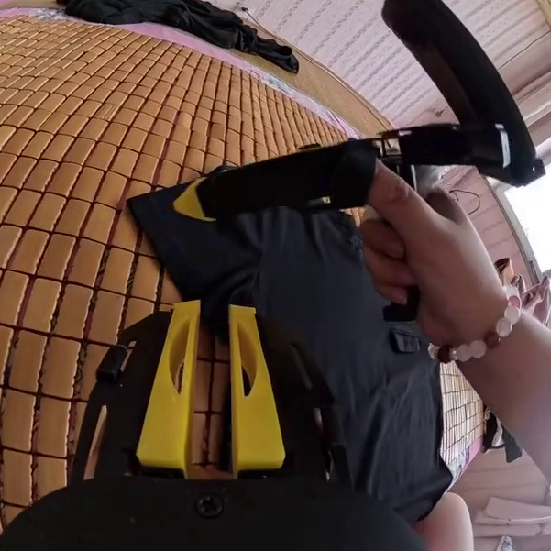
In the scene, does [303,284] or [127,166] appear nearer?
[127,166]

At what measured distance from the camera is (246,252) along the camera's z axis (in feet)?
0.98

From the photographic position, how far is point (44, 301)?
0.15 meters

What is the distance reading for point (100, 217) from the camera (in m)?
0.21

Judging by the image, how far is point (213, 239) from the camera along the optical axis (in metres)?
0.28

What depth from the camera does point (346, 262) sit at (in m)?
0.43

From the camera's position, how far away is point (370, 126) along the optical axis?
121.7 cm

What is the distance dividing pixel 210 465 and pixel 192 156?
14.22 inches

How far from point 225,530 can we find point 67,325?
0.644 feet

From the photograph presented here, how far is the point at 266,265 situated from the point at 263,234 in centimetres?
4.2

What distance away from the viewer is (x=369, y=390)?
34.6 centimetres

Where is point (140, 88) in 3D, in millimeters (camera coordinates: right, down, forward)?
(-202, -321, 329)

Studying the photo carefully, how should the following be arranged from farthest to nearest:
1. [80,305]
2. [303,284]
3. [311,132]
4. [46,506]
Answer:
[311,132], [303,284], [80,305], [46,506]

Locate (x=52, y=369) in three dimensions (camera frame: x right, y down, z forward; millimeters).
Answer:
(-164, 68, 135)

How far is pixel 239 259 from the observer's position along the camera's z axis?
0.947 ft

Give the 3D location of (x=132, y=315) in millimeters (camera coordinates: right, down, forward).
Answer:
(-120, 33, 194)

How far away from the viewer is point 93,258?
19.0 centimetres

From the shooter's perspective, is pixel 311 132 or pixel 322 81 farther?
pixel 322 81

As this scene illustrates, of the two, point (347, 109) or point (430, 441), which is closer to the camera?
point (430, 441)

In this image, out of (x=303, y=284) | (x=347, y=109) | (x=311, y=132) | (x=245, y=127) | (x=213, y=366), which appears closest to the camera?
(x=213, y=366)

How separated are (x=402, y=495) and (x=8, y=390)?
0.56m

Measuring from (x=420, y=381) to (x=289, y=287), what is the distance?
0.35 meters

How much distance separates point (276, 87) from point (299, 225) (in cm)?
59.3
